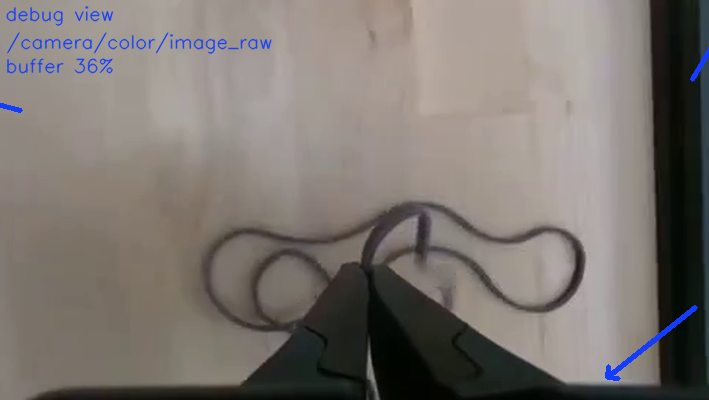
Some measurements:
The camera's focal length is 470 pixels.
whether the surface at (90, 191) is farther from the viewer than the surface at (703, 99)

No

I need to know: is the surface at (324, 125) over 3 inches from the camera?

Yes

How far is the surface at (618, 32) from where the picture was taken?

7.8 inches

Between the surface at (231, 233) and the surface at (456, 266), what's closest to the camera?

The surface at (231, 233)

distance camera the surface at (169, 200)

5.6 inches

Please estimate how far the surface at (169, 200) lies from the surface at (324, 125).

2.2 inches

